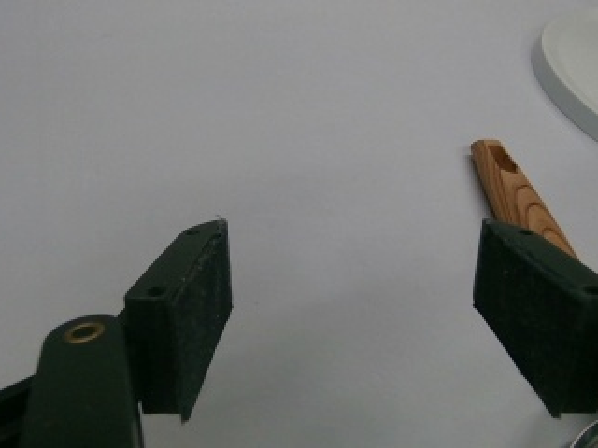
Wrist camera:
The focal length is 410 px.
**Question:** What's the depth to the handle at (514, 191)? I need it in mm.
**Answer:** Approximately 170 mm

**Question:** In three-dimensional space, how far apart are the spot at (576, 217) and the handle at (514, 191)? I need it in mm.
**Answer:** Approximately 42 mm

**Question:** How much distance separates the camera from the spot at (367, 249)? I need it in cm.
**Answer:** Approximately 16.5 cm

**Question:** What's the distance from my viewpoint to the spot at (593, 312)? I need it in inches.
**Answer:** Approximately 2.6 in

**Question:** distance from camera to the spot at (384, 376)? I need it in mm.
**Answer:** Approximately 134 mm

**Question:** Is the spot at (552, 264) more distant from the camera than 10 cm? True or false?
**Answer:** False

